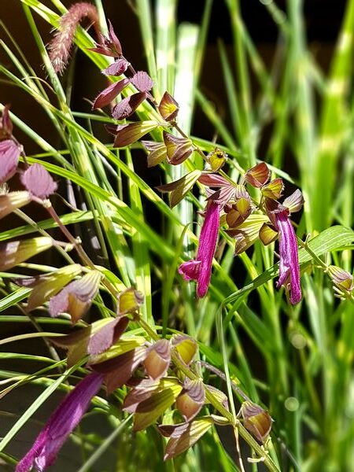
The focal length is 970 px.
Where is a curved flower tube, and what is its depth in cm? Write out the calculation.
Pixel: (204, 252)
Edge pixels: (197, 296), (215, 203)
Apparent size = √((215 − 197)² + (296 − 203)²) = 95 px
Actual size ≈ 2.9 cm
Distance from the camera = focal length × actual size ÷ apparent size = 970 × 2.9 ÷ 95 = 29.6 cm
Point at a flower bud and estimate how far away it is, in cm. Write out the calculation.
Pixel: (256, 420)
Edge pixels: (245, 401), (266, 437)
Apparent size = √((266 − 245)² + (437 − 401)²) = 42 px
Actual size ≈ 1.3 cm
Distance from the camera = focal length × actual size ÷ apparent size = 970 × 1.3 ÷ 42 = 30.0 cm
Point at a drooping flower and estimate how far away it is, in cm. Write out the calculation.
Pixel: (286, 250)
Edge pixels: (277, 202), (296, 303)
Apparent size = √((296 − 277)² + (303 − 202)²) = 103 px
Actual size ≈ 3.1 cm
Distance from the camera = focal length × actual size ÷ apparent size = 970 × 3.1 ÷ 103 = 29.2 cm
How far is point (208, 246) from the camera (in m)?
0.295
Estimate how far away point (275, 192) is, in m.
0.303
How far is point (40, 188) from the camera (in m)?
0.250
